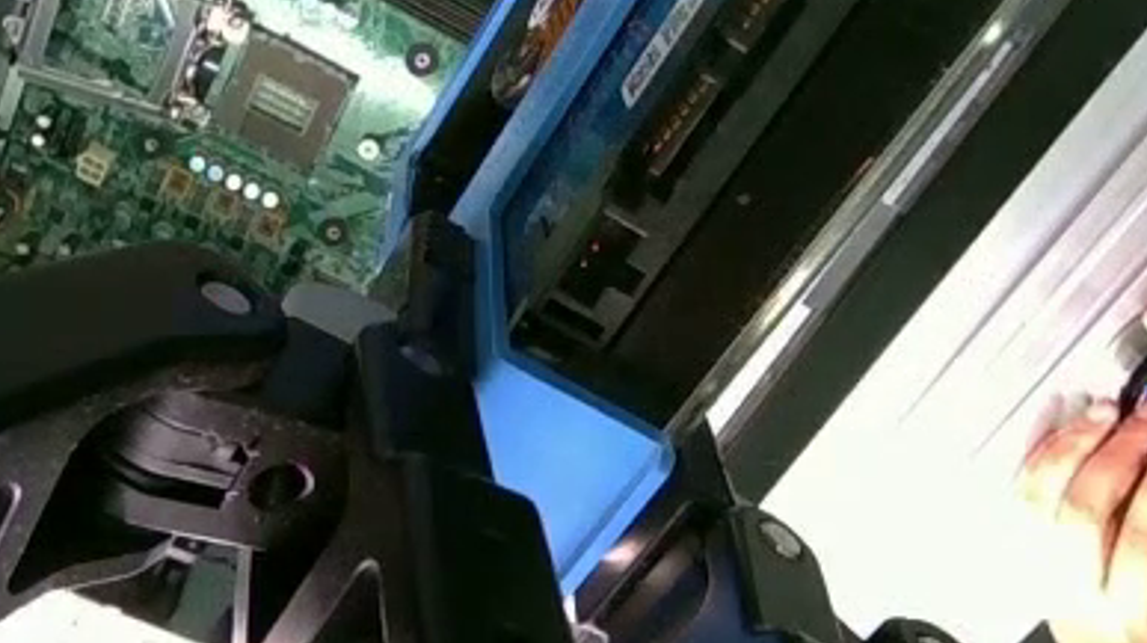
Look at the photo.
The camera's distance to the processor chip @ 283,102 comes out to forty-two centimetres.
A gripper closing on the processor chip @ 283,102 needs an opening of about four centimetres.
